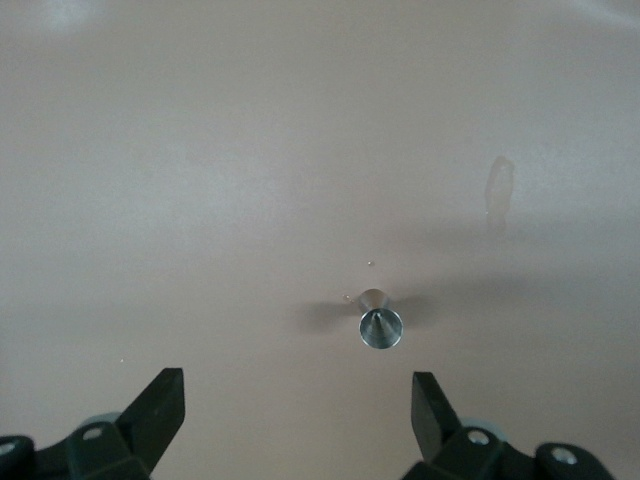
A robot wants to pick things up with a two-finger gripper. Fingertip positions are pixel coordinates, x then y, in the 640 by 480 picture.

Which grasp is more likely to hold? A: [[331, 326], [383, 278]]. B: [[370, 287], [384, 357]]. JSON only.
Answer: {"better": "B", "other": "slips"}

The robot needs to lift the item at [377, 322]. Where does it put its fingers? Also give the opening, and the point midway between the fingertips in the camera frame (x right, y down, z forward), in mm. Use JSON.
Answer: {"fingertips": [[351, 332], [406, 312]], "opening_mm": 70, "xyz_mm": [66, 93, 460]}

